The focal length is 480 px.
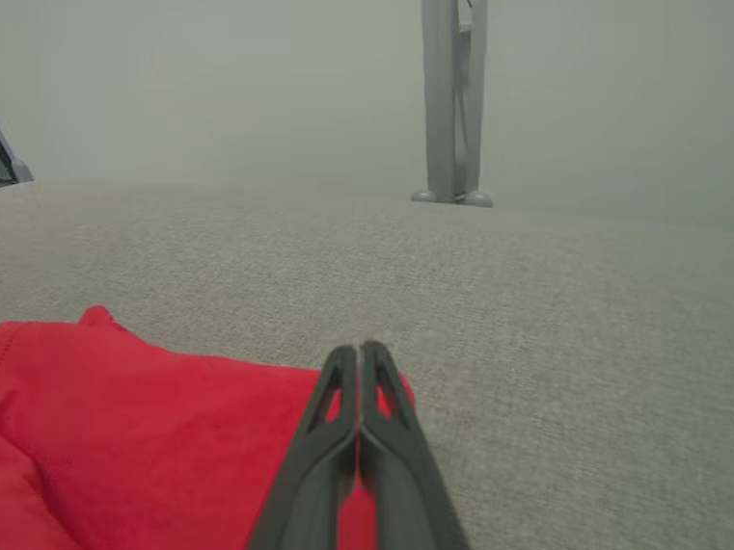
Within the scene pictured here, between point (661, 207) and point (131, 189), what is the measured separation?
1.968 feet

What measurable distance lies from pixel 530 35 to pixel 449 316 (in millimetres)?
418

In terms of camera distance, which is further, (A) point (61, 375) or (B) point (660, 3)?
(B) point (660, 3)

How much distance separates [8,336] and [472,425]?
0.685 ft

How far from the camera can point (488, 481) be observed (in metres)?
0.175

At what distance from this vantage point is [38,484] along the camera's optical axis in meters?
0.152

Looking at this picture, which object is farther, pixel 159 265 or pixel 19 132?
pixel 19 132

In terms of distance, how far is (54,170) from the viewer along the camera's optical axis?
3.287 feet

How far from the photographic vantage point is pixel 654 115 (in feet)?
1.710

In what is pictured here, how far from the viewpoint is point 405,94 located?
2.009ft

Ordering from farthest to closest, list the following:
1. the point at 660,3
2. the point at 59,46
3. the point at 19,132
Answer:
the point at 19,132 → the point at 59,46 → the point at 660,3

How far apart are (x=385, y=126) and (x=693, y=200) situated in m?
0.383

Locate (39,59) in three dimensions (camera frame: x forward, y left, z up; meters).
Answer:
(0.822, 0.591, 0.390)

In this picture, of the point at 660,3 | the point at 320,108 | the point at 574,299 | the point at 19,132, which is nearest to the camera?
the point at 574,299

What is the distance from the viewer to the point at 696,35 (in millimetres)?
464

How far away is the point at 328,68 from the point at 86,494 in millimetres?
593

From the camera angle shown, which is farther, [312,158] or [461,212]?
[312,158]

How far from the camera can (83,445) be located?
0.529 ft

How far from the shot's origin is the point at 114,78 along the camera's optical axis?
783mm

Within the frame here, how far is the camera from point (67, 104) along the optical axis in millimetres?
866

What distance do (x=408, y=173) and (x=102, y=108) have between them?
57.8cm

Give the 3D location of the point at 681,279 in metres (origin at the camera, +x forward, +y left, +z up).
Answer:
(0.274, -0.178, -0.003)

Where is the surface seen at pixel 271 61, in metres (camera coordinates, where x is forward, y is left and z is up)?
(0.654, 0.133, 0.297)
